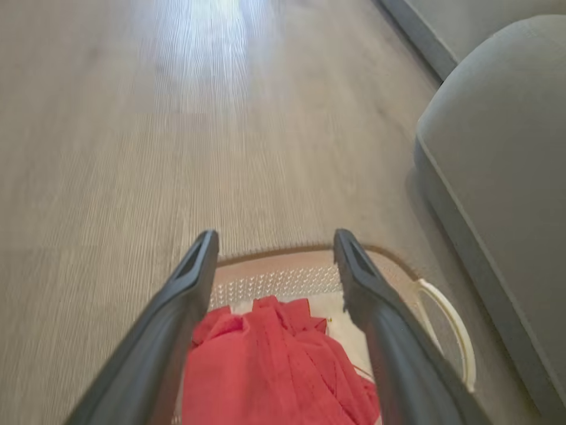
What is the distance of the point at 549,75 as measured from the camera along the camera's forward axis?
319 mm

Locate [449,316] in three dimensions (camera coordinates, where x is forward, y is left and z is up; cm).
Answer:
(28.6, -16.5, -10.4)

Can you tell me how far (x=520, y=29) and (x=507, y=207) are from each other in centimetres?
24.1

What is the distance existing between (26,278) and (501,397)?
2.288 feet

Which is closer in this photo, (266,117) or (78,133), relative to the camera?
(78,133)

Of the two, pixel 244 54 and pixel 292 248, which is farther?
pixel 244 54

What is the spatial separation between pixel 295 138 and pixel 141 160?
0.312 metres

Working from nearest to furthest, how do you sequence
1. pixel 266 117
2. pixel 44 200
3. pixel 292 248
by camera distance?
pixel 292 248 → pixel 44 200 → pixel 266 117

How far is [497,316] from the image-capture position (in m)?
0.396

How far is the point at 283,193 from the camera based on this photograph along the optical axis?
0.542 meters

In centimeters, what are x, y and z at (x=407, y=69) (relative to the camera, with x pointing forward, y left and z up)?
(88.1, -38.8, 44.7)

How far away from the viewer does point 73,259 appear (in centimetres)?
41.8

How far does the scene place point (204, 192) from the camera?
1.690 feet

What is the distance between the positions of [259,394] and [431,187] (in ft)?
1.411

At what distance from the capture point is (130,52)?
27.65 inches

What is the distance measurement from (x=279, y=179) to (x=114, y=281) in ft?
1.049

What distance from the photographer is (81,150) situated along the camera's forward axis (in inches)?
20.46

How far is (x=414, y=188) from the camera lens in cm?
60.3

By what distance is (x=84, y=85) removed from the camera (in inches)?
24.14

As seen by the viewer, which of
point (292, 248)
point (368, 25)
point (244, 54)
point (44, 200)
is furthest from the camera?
point (368, 25)

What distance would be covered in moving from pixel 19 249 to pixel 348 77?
0.815 m

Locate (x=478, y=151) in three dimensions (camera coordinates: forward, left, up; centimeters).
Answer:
(39.6, -27.4, 8.5)
